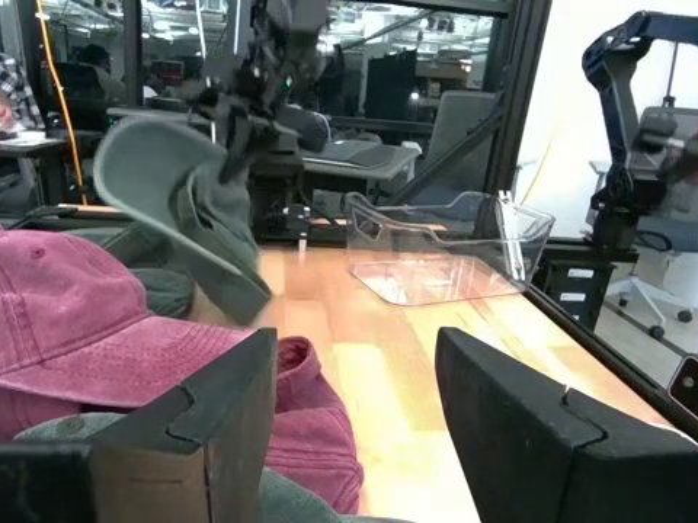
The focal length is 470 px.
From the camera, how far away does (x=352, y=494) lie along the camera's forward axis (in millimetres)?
284

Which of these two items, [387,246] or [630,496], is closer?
[630,496]

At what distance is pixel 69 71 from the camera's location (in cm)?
251.3

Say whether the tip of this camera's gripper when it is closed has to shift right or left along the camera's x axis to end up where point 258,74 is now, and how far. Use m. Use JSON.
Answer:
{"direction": "left", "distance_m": 0.097}

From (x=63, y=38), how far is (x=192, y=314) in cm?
295.7

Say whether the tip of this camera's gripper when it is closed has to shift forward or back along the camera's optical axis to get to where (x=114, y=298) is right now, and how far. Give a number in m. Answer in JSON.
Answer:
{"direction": "forward", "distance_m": 0.189}

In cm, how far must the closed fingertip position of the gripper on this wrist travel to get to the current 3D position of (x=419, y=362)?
36.7

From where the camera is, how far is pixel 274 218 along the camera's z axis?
0.742 m

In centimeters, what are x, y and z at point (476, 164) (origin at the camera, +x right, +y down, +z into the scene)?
(20.3, -15.6, 77.4)

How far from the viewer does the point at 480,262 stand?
0.606m

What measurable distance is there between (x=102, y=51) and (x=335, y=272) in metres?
2.809

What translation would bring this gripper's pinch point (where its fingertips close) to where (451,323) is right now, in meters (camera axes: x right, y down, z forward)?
(0.115, 0.051, 0.446)

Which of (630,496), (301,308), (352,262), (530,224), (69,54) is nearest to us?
(630,496)

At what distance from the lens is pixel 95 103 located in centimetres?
250.6

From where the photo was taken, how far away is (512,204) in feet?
2.527

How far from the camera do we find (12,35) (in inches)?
95.09

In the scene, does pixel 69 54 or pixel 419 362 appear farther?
pixel 69 54

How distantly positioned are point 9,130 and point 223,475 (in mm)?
2496

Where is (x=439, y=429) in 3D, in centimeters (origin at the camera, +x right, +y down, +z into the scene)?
(7.0, 13.2, 37.2)

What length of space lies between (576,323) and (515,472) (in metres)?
0.569

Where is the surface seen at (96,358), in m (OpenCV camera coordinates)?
(-0.152, 0.058, 0.273)

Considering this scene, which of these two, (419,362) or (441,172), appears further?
(441,172)

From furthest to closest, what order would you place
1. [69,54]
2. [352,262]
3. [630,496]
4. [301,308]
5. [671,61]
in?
[671,61]
[69,54]
[352,262]
[301,308]
[630,496]

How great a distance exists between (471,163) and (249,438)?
75.1 cm

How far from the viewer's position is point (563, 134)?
298.5 cm

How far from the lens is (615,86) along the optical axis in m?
0.760

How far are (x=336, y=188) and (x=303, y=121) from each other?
2.070 feet
